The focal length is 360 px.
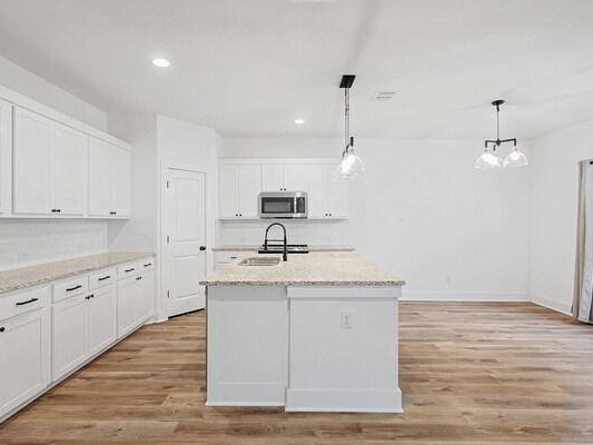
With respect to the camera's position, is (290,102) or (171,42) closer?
(171,42)

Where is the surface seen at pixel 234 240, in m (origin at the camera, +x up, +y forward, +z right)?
(-0.30, 5.82, -1.02)

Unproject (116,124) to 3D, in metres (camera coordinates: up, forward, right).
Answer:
(1.27, 4.59, -2.33)

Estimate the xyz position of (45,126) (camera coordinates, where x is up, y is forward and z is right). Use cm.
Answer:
(82, 301, -213)

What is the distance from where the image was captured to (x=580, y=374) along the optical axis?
3.06 meters

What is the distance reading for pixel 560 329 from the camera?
4318 mm

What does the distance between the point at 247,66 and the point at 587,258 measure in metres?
4.75

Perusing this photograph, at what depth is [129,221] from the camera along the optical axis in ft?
14.9

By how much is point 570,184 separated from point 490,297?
207 cm

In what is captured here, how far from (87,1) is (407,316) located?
185 inches

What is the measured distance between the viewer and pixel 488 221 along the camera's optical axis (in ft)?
19.3

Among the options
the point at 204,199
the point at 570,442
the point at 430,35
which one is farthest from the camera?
the point at 204,199

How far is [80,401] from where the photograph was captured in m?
2.59

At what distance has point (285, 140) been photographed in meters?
5.86

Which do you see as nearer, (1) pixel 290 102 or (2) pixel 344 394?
(2) pixel 344 394

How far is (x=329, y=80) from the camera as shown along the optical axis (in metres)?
3.40

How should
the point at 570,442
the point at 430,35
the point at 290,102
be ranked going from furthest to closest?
the point at 290,102
the point at 430,35
the point at 570,442

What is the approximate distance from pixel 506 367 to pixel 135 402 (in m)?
3.12

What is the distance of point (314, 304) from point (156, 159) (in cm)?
313

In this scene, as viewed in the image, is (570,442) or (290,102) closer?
(570,442)

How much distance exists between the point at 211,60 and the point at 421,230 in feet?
14.1

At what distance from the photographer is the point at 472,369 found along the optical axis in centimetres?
314

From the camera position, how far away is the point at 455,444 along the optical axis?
2112 millimetres
